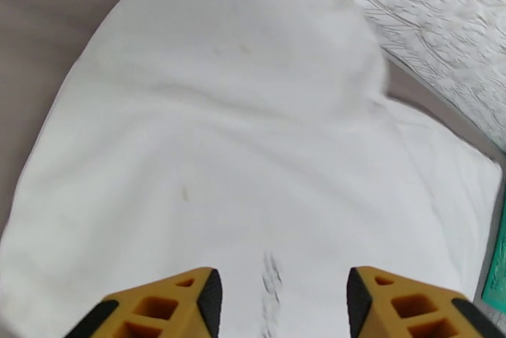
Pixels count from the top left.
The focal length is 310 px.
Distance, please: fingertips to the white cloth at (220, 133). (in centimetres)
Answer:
It's 11.7 centimetres.
